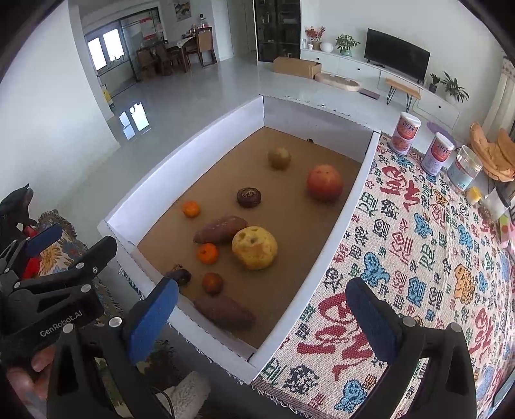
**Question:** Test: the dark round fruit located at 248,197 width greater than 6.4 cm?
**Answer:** Nope.

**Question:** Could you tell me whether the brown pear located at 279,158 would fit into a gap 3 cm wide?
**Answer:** Nope.

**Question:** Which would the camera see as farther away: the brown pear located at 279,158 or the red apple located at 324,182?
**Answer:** The brown pear.

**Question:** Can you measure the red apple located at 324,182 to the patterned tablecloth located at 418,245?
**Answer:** 23.6 cm.

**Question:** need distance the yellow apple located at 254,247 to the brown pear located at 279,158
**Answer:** 21.0 cm.

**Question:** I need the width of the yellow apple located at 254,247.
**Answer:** 6.0 cm.

